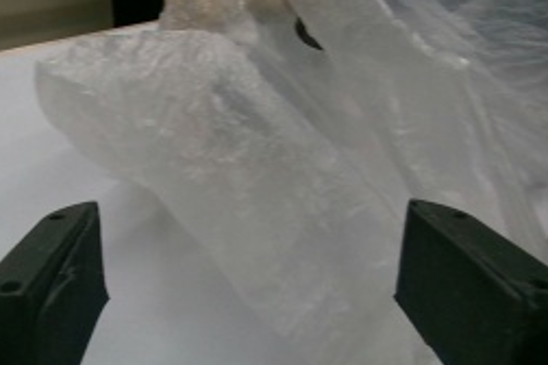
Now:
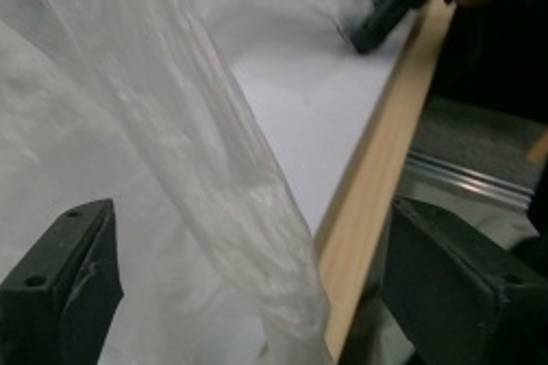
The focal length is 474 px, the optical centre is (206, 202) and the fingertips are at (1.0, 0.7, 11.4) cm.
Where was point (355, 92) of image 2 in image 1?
[540, 198]
